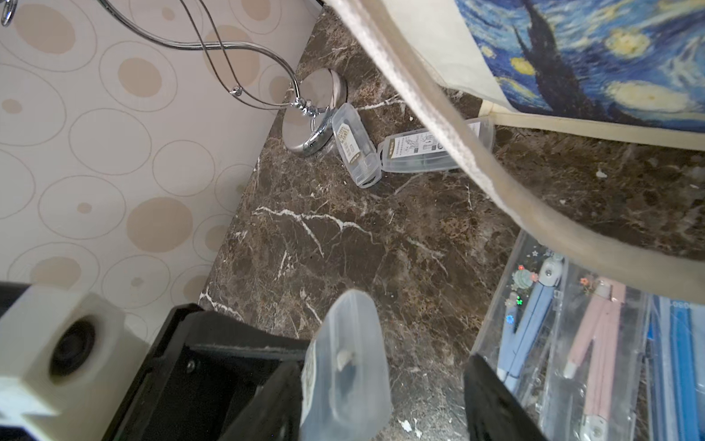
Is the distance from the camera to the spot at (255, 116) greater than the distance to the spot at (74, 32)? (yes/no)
yes
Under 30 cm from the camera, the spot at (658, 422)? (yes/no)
yes
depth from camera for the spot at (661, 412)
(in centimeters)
roughly 15.6 cm
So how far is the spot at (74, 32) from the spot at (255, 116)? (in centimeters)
roughly 28.1 cm
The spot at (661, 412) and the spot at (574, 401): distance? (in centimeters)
roughly 4.2 cm
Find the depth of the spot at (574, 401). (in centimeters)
roughly 18.2 cm
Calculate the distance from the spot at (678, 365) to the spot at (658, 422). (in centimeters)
roughly 3.1 cm
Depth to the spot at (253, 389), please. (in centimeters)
roughly 20.5 cm
